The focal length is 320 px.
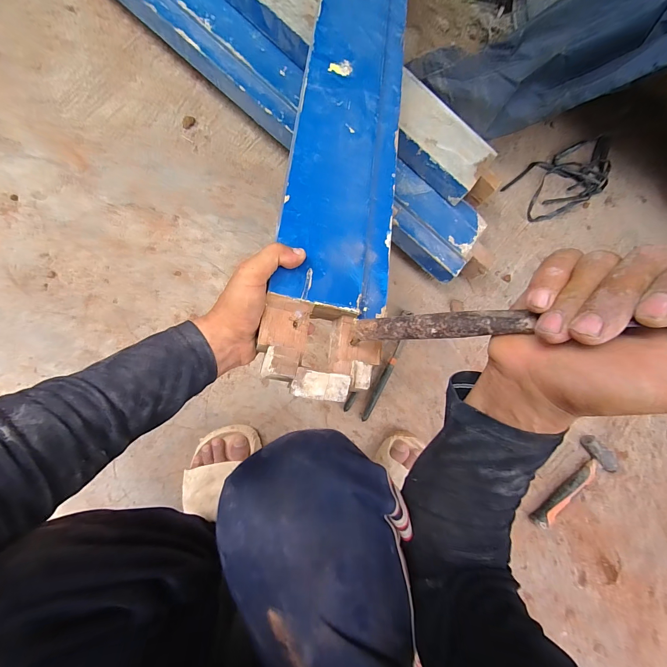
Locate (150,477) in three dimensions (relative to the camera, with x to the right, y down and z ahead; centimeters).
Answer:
(-32.8, 25.9, 58.0)

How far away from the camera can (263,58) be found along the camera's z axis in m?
0.559

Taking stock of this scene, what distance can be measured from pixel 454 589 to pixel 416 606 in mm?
47

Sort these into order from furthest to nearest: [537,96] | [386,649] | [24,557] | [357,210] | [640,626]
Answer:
[640,626] → [537,96] → [357,210] → [386,649] → [24,557]

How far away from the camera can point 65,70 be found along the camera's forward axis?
0.593 metres

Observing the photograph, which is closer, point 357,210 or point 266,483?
point 266,483

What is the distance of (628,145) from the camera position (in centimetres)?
67.6

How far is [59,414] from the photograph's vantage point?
229 millimetres

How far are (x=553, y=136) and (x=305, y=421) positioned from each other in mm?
764

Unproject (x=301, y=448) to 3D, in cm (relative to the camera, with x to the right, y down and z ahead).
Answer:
(-2.6, 9.3, 26.2)

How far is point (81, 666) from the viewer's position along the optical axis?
20.4 centimetres

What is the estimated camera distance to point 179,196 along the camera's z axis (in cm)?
60.4

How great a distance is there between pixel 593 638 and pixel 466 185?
948mm

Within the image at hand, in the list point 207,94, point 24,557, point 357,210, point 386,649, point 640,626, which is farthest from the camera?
point 640,626

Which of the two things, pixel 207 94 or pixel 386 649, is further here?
pixel 207 94

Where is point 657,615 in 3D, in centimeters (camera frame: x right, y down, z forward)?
(69.3, 60.3, 69.4)

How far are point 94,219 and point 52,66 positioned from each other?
0.956ft

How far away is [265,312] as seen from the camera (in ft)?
1.065

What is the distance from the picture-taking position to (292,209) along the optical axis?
353mm

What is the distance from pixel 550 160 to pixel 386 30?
1.385 feet

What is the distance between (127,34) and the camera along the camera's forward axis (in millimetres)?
607

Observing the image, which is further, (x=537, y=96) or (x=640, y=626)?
(x=640, y=626)

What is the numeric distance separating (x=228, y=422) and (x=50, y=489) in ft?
1.235
